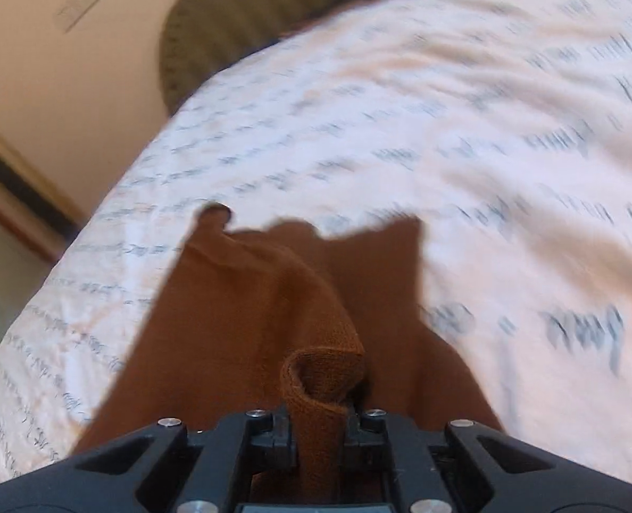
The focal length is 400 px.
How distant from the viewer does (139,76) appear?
41.49 inches

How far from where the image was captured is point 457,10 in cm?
38.0

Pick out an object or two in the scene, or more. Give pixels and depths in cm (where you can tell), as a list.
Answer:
- bedspread [507,157]: 21.3 cm
- brown cloth [235,306]
- cushion [279,3]: 100.9 cm

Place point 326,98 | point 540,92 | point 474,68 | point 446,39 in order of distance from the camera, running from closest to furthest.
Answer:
point 540,92, point 474,68, point 446,39, point 326,98

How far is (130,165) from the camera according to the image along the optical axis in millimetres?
1174

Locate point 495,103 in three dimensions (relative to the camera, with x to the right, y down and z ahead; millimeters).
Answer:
(131, -116, 257)

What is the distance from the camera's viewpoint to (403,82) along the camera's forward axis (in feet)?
1.16

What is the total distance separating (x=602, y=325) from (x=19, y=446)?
0.58 metres

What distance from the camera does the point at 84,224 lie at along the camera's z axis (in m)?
1.08

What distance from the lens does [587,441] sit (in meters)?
0.10

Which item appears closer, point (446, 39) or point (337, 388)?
point (337, 388)

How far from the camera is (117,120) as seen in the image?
1.10 metres

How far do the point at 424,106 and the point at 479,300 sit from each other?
0.657 ft

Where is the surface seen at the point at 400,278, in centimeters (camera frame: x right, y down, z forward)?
(4.1, 1.0, 18.7)

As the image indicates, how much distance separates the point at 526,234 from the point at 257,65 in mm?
618

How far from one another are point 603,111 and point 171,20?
3.829ft

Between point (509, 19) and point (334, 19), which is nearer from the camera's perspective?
point (509, 19)

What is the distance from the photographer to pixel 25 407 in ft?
1.33
